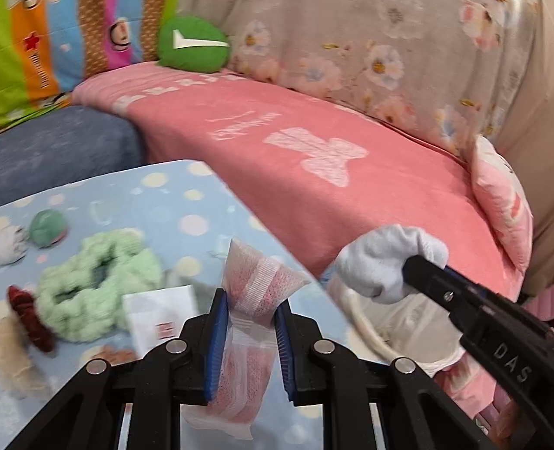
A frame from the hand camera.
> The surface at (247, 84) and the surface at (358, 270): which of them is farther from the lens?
surface at (247, 84)
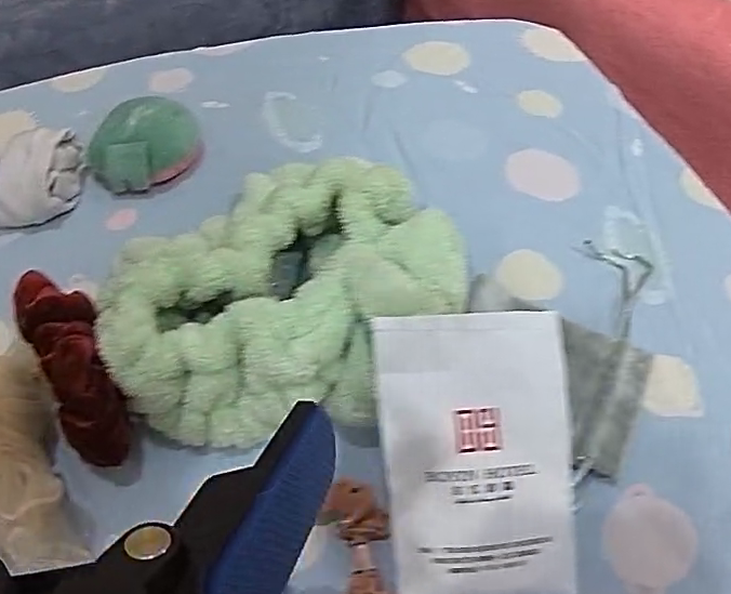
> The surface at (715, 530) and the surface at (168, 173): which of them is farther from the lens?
surface at (168, 173)
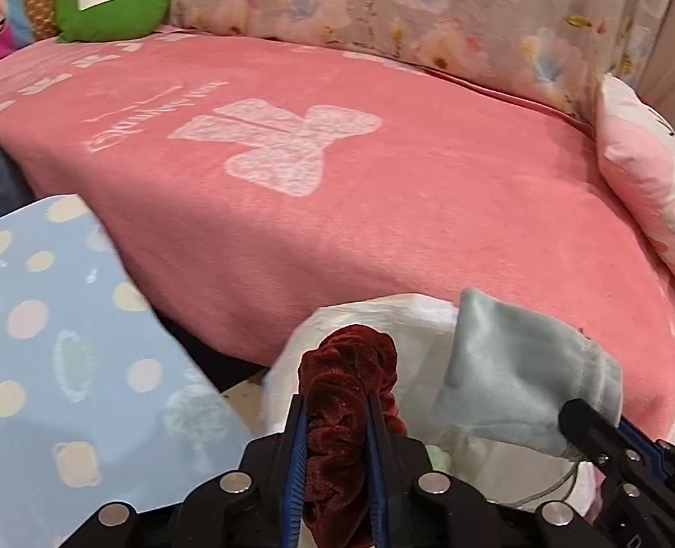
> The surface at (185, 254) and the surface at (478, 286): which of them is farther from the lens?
surface at (185, 254)
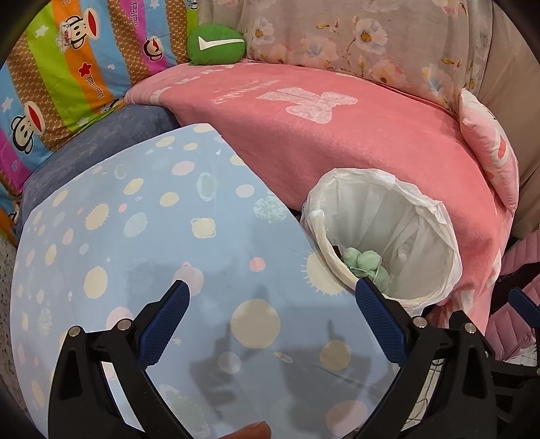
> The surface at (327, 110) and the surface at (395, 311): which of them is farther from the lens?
surface at (327, 110)
